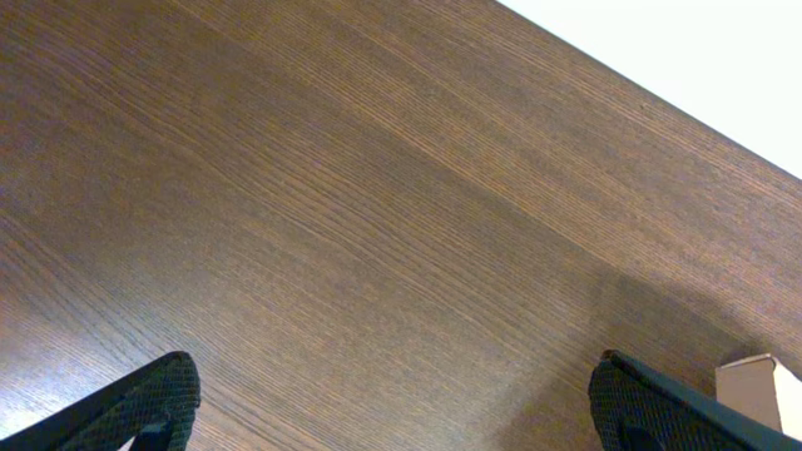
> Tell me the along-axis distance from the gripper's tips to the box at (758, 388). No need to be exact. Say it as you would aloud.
fifteen centimetres
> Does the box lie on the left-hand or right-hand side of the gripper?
right
